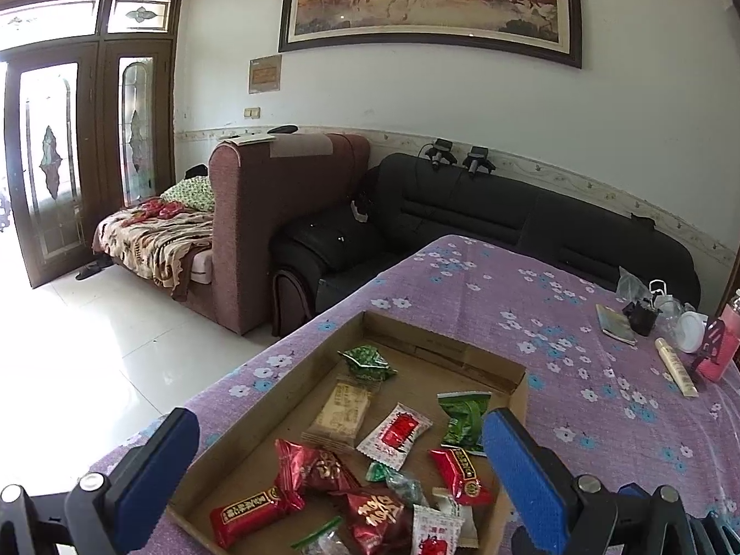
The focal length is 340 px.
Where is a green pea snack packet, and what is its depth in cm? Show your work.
Pixel: (365, 364)
Edges: (353, 348), (381, 380)
Size in the image = sqrt((381 - 353)**2 + (380 - 348)**2) = 43 px
True size ~ 4.0 cm
Distance = focal length * true size / size in the image = 340 * 4.0 / 43 = 31.6 cm
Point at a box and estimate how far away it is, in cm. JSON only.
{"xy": [240, 465], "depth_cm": 23.7}
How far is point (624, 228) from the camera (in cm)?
110.7
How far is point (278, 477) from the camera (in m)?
0.217
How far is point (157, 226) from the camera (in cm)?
177.2
